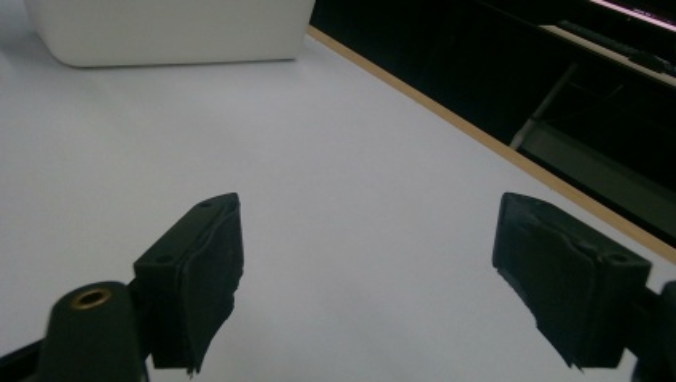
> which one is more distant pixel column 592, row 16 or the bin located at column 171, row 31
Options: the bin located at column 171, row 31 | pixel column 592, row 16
pixel column 592, row 16
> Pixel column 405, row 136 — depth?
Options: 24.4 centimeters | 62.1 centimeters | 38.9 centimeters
38.9 centimeters
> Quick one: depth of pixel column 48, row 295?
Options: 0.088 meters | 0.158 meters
0.158 meters
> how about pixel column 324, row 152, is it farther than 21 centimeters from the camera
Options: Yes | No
Yes
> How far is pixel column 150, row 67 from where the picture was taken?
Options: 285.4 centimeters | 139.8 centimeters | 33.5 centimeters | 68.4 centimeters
33.5 centimeters
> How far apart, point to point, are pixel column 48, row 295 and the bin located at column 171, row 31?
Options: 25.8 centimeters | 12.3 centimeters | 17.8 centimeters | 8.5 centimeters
25.8 centimeters
